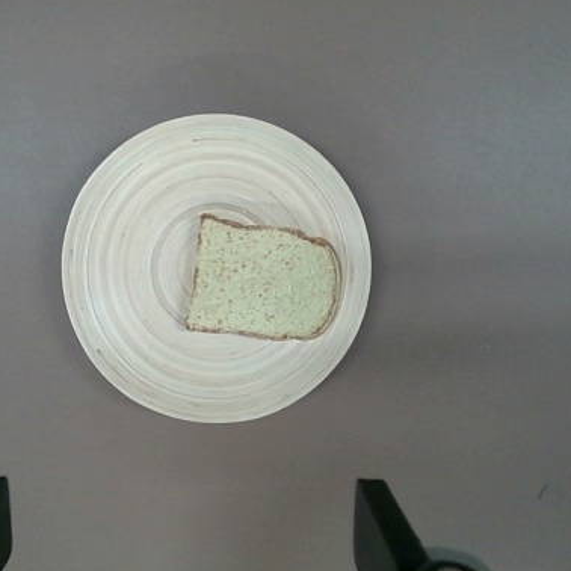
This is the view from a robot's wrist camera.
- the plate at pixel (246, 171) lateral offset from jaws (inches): 1.4 right
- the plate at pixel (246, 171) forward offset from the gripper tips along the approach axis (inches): 16.4
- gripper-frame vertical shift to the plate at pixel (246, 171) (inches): 5.6 up
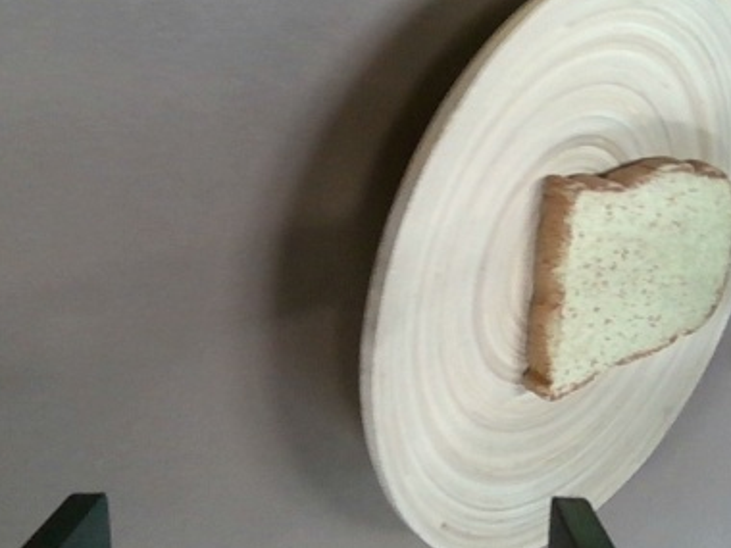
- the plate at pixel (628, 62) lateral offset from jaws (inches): 4.9 right
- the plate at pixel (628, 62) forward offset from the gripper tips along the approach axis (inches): 7.3
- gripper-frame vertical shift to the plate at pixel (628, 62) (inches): 5.3 up
